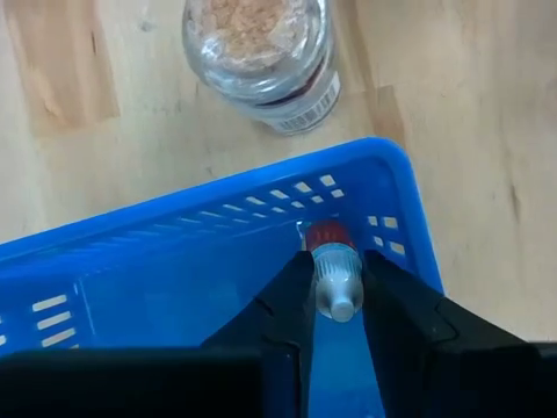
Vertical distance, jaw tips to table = 4cm
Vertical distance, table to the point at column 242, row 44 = 6cm
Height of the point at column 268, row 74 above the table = 5cm
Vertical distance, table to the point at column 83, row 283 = 0cm
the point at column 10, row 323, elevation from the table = 3cm
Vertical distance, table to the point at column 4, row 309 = 3cm
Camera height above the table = 15cm
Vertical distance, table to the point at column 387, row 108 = 0cm
